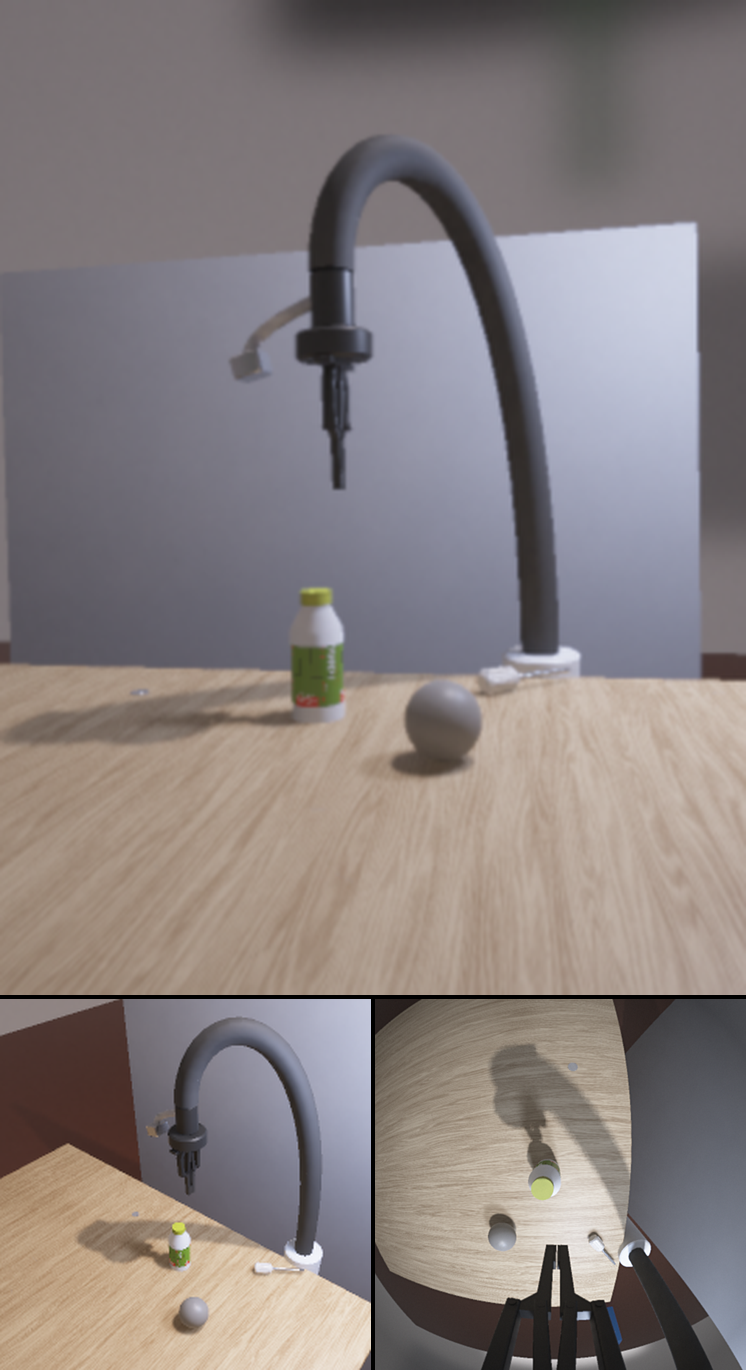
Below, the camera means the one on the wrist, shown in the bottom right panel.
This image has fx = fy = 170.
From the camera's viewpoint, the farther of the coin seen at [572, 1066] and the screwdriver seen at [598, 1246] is the screwdriver.
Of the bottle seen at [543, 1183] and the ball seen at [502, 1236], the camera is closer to the bottle.
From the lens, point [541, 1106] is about 30 centimetres away.
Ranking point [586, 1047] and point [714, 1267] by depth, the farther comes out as point [714, 1267].
